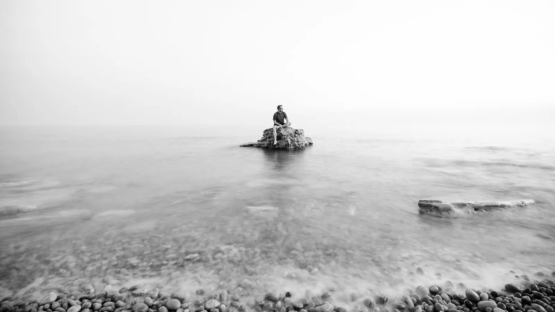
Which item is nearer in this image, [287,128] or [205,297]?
[205,297]

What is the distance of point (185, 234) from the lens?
12.8 ft

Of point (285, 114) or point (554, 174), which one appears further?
point (285, 114)

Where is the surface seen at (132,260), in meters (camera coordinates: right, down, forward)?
(-1.84, 1.32, 3.19)

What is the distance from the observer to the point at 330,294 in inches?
100

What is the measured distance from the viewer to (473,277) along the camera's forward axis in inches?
110

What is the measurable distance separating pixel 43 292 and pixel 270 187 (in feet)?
15.5

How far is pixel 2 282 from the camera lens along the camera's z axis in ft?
9.04

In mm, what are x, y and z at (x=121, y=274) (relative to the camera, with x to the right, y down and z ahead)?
(-1794, 1360, 2891)

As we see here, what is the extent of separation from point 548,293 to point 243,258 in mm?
3202

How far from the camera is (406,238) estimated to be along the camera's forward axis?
3.74 meters

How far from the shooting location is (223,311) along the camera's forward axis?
2326 millimetres

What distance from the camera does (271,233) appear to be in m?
3.92

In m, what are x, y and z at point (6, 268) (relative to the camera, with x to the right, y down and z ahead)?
(-3.25, 1.35, 3.02)

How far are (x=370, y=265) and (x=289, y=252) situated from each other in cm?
102

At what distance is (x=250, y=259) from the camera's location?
10.5 ft

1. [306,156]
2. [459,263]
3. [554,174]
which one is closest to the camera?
[459,263]

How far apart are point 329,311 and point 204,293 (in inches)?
49.5

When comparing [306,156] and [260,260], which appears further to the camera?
[306,156]

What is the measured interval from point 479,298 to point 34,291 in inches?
177

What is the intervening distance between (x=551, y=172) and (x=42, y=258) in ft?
42.8

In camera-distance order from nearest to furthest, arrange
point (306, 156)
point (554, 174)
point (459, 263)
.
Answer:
point (459, 263) < point (554, 174) < point (306, 156)

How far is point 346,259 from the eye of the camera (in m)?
3.18
